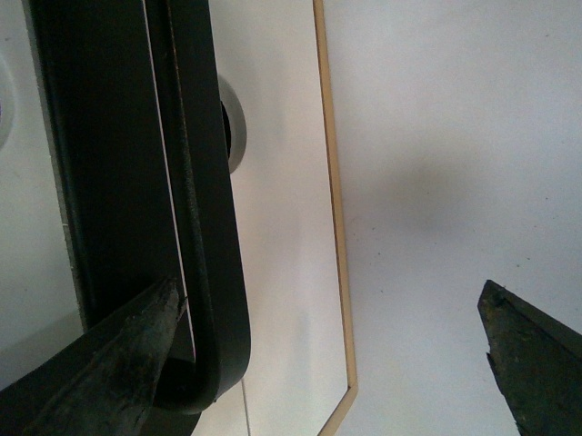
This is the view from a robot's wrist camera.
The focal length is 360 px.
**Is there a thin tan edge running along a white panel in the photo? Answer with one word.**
Yes

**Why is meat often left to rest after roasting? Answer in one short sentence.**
Resting helps the meat keep its juices when it is cut.

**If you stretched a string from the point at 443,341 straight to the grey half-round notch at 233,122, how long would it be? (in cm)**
About 17.4 centimetres.

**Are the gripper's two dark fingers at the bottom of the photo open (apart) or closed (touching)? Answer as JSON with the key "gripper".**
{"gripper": "open"}

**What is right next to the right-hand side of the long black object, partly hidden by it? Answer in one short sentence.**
A grey rounded shape with a dark middle is next to the black object.

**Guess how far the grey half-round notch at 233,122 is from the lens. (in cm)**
About 13.7 centimetres.

